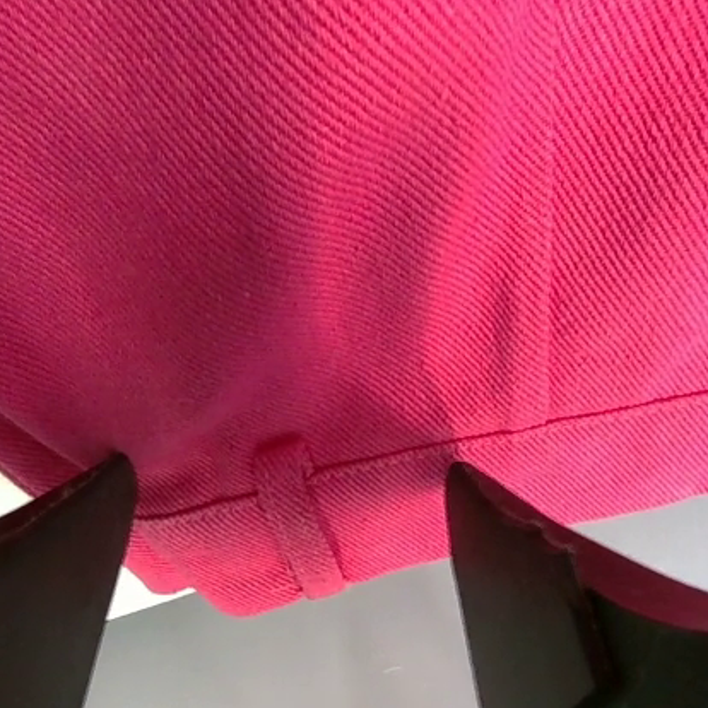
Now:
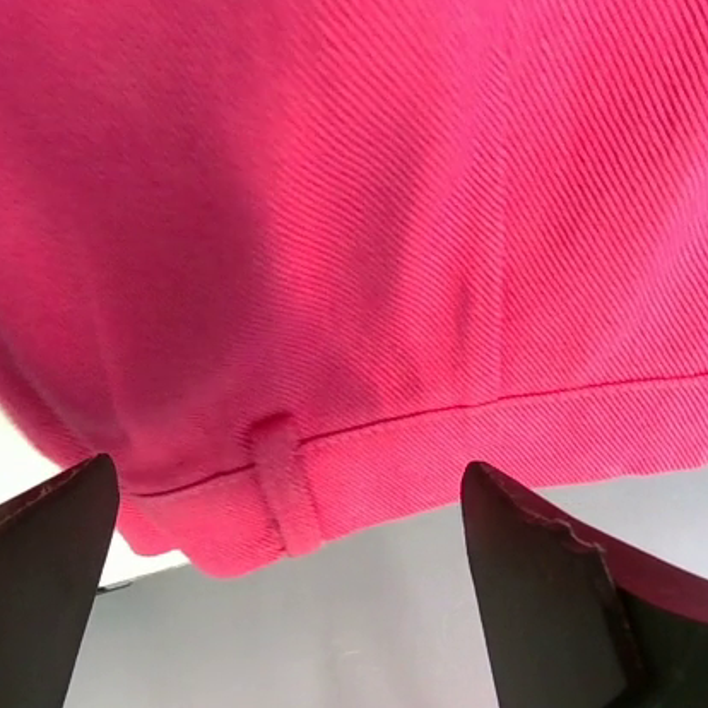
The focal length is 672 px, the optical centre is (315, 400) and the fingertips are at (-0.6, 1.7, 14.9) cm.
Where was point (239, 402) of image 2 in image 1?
[244, 423]
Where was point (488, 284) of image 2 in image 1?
[533, 292]
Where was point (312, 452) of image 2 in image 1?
[328, 482]
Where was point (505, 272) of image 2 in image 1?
[554, 278]
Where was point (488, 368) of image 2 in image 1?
[534, 389]
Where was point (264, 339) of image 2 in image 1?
[271, 357]
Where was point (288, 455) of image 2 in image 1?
[297, 484]
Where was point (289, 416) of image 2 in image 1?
[301, 440]
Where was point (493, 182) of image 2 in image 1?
[538, 170]
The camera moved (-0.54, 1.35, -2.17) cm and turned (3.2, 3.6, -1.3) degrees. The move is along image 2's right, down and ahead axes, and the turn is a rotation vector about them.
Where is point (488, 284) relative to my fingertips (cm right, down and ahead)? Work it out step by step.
In image 1: (533, 292)
Lens distortion: small
Without the rotation = (533, 292) rotated by (-3.2, -3.6, 1.3) degrees = (488, 336)
Disparity in y = 336 - 284 = 52 px
Pixels from centre = 336 - 400 = -64 px
Depth = (focal length × move down - pixels from centre × move ahead) / disparity = (672 × 1.35 - (-64) × (-2.17)) / 52 = (907.2 - 138.88) / 52 = 768.32 / 52 = 14.8 cm
Right of the camera = (x - centre x) × depth / focal length = (488 - 315) × 14.8 / 672 = 3.8 cm
Down from the camera = (y - centre y) × depth / focal length = (284 - 400) × 14.8 / 672 = -2.6 cm
Offset = (right, down, depth) - fingertips = (3.8, -2.6, 14.8) - (-0.6, 1.7, 14.9) = (4.4, -4.3, -0.1) cm
Between the fingers? no
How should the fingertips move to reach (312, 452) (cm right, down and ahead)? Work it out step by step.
In image 1: (328, 482)
Lens distortion: small
Without the rotation = (328, 482) rotated by (-3.2, -3.6, 1.3) degrees = (283, 520)
Disparity in y = 520 - 452 = 68 px
Pixels from centre = 520 - 400 = 120 px
Depth = (focal length × move down - pixels from centre × move ahead) / disparity = (672 × 1.35 - 120 × (-2.17)) / 68 = (907.2 - (-260.4)) / 68 = 1167.6 / 68 = 17.2 cm
Right of the camera = (x - centre x) × depth / focal length = (312 - 315) × 17.2 / 672 = -0.1 cm
Down from the camera = (y - centre y) × depth / focal length = (452 - 400) × 17.2 / 672 = 1.3 cm
Offset = (right, down, depth) - fingertips = (-0.1, 1.3, 17.2) - (-0.6, 1.7, 14.9) = (0.5, -0.4, 2.3) cm
Between the fingers? no
